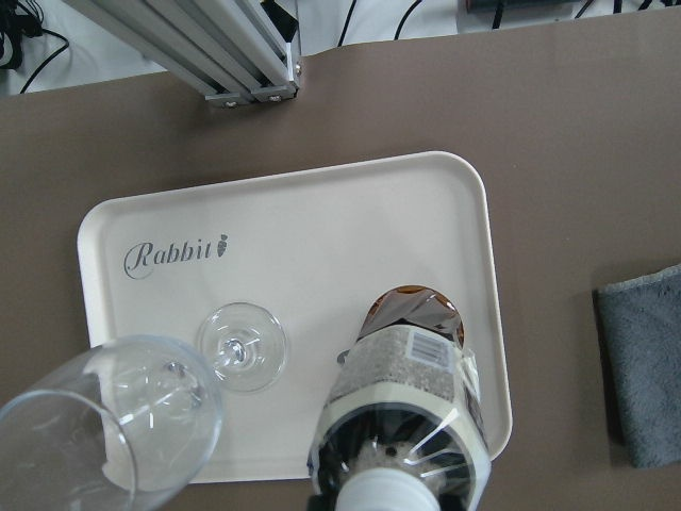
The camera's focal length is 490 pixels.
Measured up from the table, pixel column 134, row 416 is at 7.3 inches.
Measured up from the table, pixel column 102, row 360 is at 6.9 inches.
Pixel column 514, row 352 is 0.0 inches above the table.
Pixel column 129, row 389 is 7.1 inches above the table.
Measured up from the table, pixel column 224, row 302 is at 0.0 inches.
